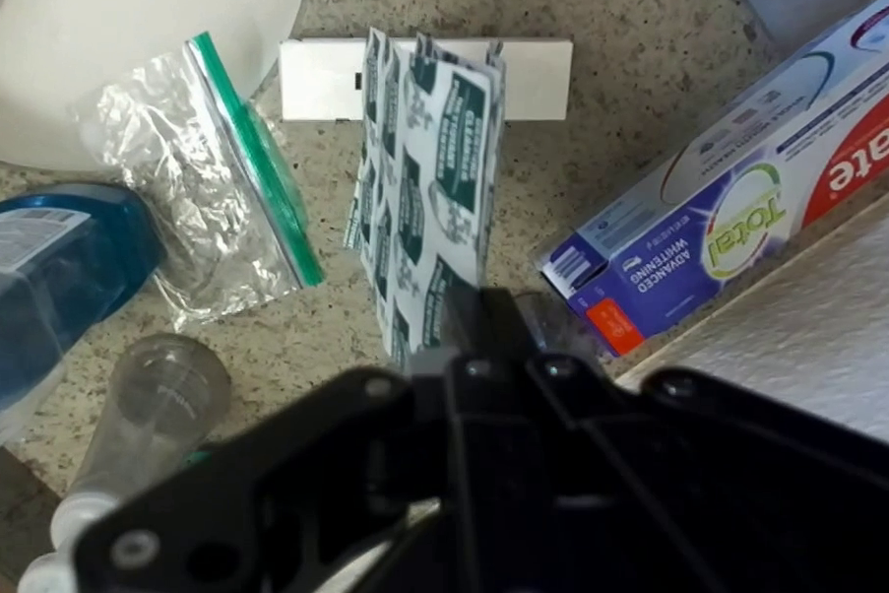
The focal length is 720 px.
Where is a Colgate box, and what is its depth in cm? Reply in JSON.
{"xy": [752, 177], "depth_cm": 34.7}
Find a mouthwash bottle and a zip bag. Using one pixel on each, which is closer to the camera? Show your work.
Mouthwash bottle: pixel (2, 264), depth ~ 30.8 cm
Zip bag: pixel (200, 185), depth ~ 44.6 cm
Compare the depths: 30.8 < 44.6
Closer to the camera: mouthwash bottle
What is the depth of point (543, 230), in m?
0.45
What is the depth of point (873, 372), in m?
0.29
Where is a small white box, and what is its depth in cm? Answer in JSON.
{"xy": [536, 78], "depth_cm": 38.4}
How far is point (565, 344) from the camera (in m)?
0.42
